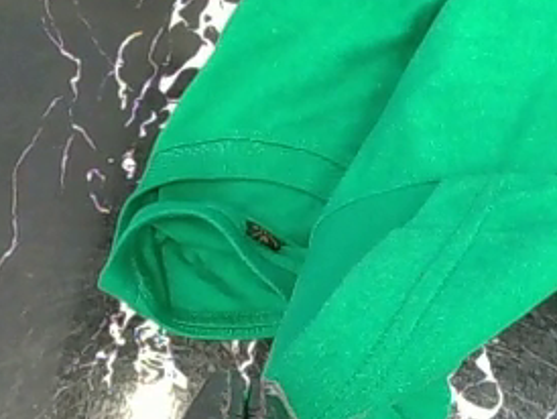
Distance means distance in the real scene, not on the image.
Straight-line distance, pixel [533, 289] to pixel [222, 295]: 5.5 in.
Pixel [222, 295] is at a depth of 14.3 in.
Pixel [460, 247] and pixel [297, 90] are 5.1 in apart.
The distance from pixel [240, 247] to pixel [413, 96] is 4.0 in.
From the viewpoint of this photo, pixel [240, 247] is 14.2 in away.
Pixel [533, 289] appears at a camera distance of 11.6 in.
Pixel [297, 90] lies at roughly 15.1 in from the camera.
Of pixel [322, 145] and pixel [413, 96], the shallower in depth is pixel [413, 96].
